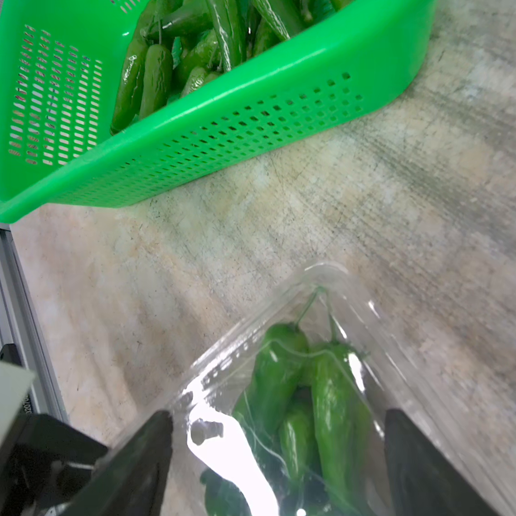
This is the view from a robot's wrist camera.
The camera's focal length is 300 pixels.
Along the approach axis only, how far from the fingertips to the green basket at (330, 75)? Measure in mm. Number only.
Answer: 91
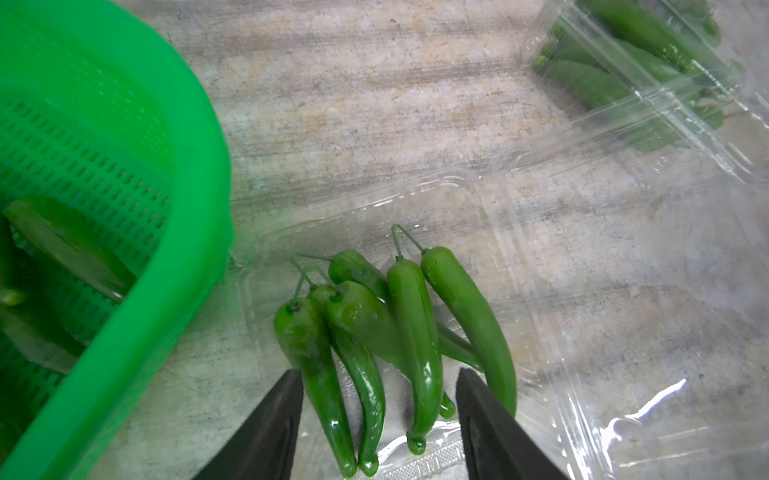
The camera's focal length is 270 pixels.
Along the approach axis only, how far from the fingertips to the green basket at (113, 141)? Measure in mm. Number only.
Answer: 115
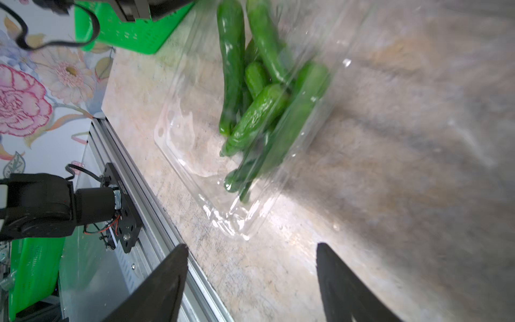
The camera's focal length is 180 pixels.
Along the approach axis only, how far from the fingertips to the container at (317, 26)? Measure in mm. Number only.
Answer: 129
